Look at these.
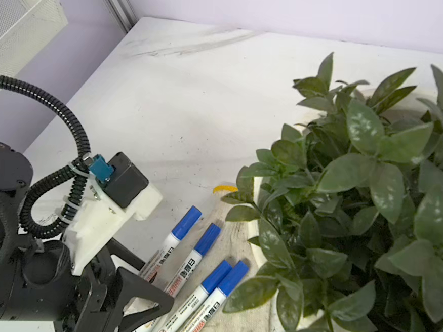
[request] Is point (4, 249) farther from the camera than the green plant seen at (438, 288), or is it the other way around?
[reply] point (4, 249)
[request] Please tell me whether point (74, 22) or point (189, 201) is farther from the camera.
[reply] point (74, 22)
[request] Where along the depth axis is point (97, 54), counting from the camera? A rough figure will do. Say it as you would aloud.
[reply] seventy-two centimetres
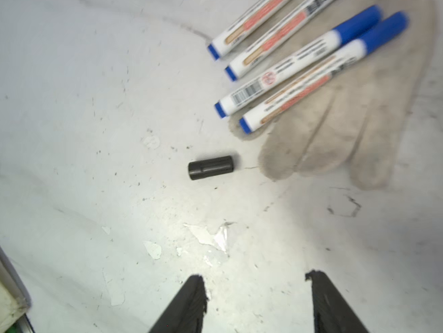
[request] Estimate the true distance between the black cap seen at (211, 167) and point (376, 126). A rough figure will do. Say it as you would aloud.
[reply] thirteen centimetres
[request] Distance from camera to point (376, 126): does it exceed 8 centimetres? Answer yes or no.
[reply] yes
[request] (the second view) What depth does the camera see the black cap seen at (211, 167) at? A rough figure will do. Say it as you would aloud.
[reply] eighteen centimetres
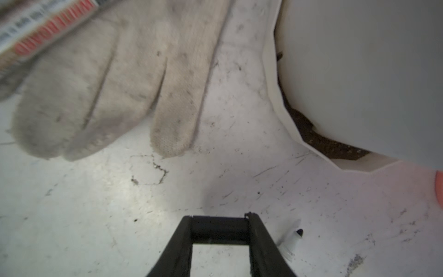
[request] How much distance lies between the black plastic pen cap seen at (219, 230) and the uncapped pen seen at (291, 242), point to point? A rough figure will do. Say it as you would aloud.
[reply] eight centimetres
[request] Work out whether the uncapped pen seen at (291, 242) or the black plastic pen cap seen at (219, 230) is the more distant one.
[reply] the uncapped pen
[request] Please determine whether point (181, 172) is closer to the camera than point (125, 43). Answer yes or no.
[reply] no
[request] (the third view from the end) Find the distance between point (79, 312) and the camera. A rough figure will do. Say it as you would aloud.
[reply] twenty-five centimetres
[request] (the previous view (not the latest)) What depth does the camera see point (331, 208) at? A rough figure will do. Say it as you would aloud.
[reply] sixteen centimetres
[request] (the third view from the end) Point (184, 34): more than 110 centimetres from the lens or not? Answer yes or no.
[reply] no
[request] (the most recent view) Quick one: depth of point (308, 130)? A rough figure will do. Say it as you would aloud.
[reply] eleven centimetres
